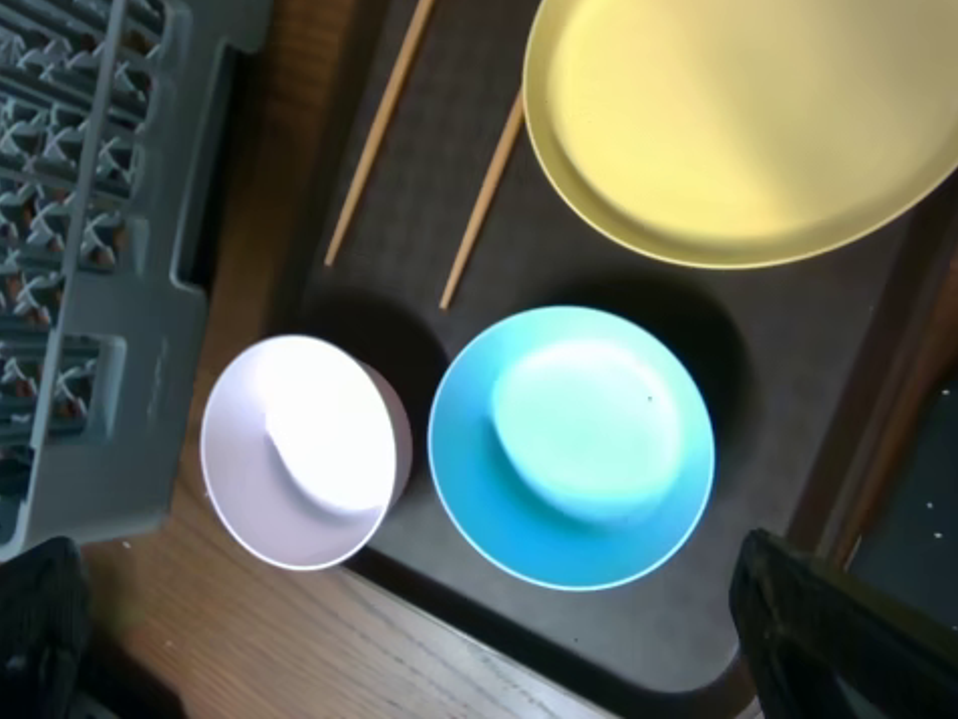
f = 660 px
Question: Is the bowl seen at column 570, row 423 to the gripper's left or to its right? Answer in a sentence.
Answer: To bring the tool in line with the bowl seen at column 570, row 423, nudge it right.

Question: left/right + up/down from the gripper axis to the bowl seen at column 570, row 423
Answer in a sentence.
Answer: To center the bowl seen at column 570, row 423 on the tool axis, the gripper moves 8.3cm right and 9.2cm down.

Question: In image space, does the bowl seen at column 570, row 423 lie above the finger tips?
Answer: Yes.

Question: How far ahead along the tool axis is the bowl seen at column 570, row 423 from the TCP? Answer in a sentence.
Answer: The forward offset of the bowl seen at column 570, row 423 from the gripper's fingertips along the gripper's axis is 20.3cm.

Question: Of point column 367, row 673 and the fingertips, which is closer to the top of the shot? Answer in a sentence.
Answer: The fingertips are nearer the top of the shot than point column 367, row 673.

